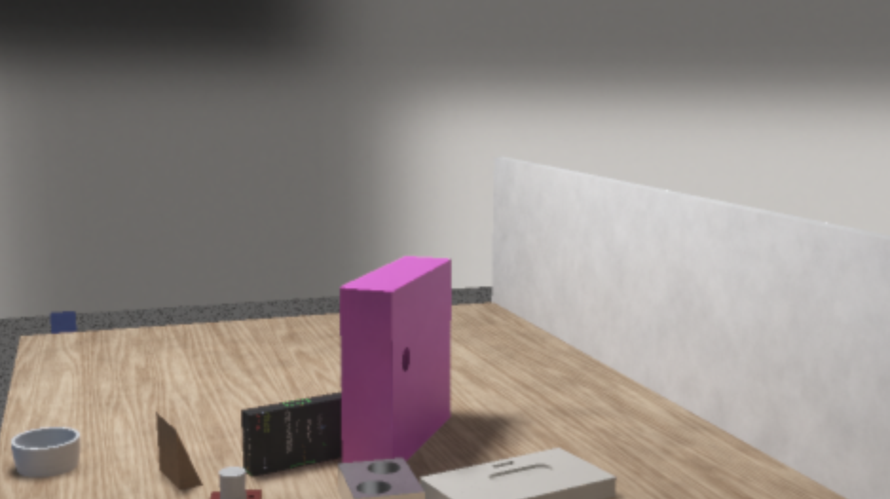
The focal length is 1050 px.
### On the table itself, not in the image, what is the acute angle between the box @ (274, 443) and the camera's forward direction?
Around 57°

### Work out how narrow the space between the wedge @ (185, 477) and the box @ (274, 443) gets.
Around 0.05 meters

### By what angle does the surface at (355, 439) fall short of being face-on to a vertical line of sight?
Around 90°

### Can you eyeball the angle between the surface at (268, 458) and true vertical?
Around 0°

